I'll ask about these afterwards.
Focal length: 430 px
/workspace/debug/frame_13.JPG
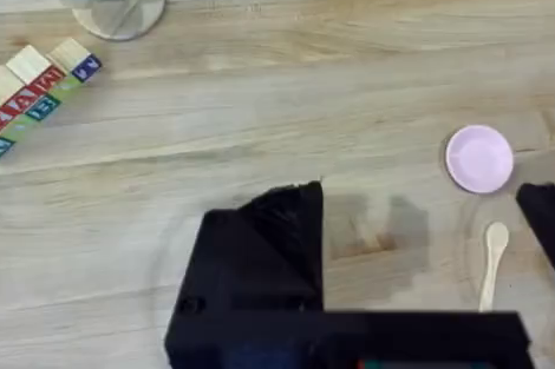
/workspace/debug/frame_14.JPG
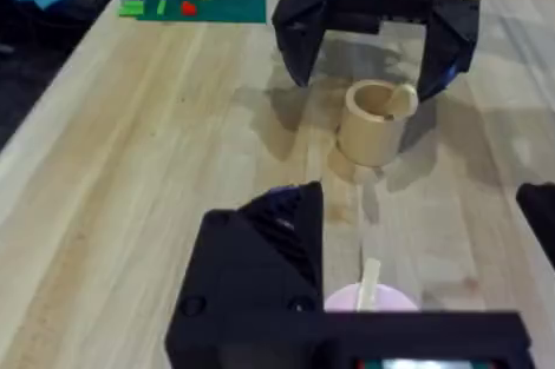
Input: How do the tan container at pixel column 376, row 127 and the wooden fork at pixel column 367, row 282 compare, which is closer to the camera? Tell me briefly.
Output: the wooden fork
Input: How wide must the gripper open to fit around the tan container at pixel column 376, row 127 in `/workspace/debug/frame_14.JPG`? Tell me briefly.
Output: Probably around 5.7 cm.
